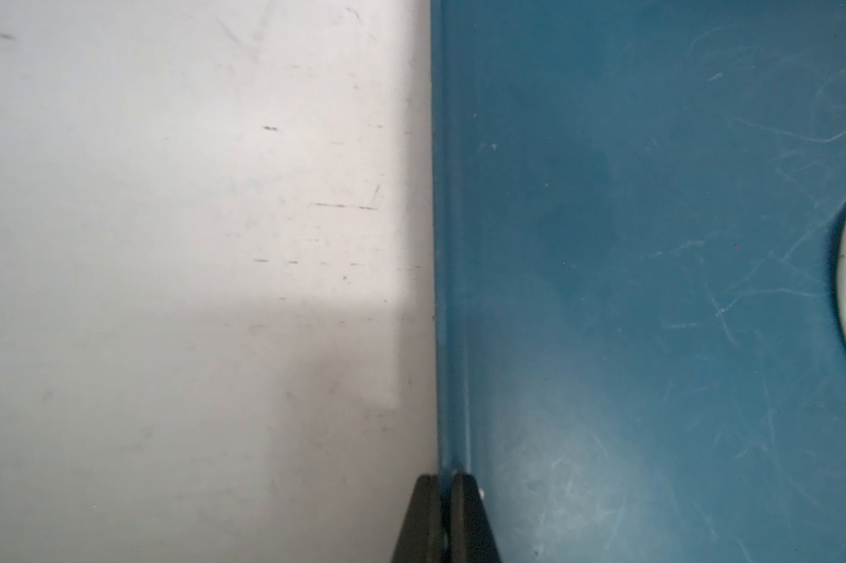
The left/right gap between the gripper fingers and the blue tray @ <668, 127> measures 6.9 centimeters to the right.
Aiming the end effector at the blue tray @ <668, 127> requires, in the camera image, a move up.
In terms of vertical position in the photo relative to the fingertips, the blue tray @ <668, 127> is further up.
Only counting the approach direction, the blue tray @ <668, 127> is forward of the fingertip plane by 6.0 centimeters.
